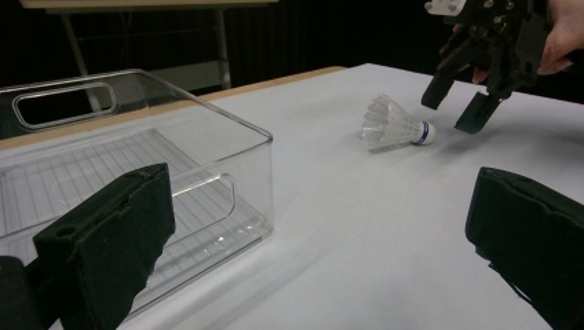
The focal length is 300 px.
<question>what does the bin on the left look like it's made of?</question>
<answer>It looks like it's made of clear plastic.</answer>
<question>Hey, which is nearer the camera, the spot at pixel (405, 168) or the spot at pixel (491, 244)?</question>
<answer>The spot at pixel (491, 244)</answer>
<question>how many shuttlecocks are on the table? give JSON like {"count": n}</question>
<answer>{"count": 1}</answer>
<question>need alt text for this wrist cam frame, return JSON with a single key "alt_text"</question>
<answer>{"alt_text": "Wrist camera view of a shuttlecock on a white tabletop, with a clear bin on the left and a second gripper at the upper right."}</answer>
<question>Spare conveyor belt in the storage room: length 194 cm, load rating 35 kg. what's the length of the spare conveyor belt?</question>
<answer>The spare conveyor belt is 194 cm long.</answer>
